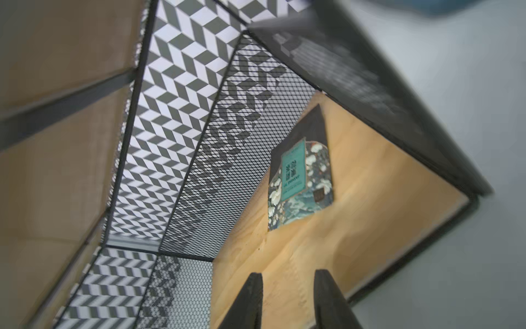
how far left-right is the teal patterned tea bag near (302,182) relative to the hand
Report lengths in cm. right by 2.3
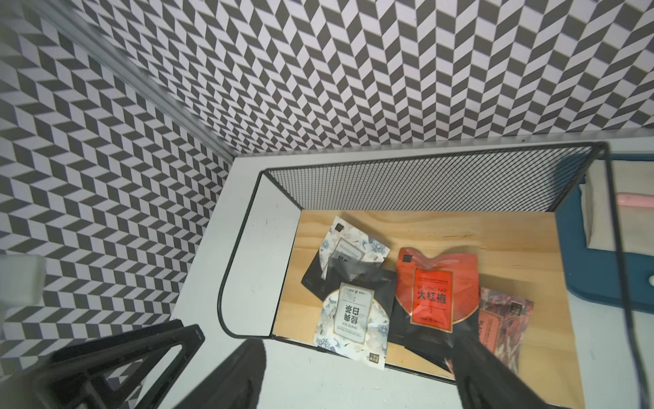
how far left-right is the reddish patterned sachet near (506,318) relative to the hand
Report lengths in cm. right by 14.1
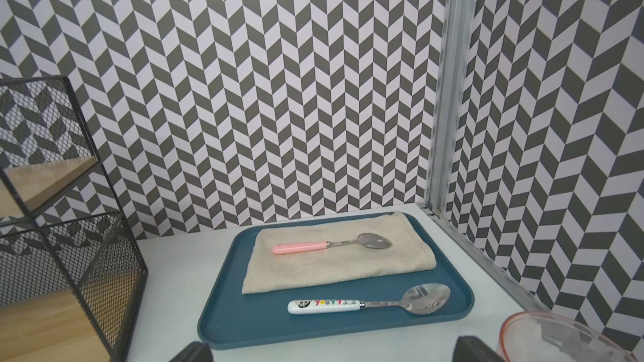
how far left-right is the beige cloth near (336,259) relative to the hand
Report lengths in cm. right by 3.4
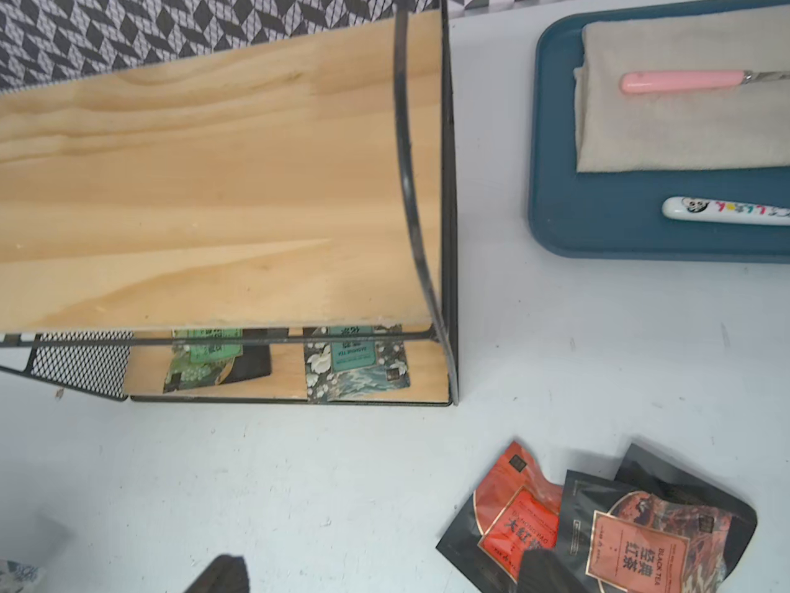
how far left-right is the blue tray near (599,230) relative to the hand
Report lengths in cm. right by 19.2
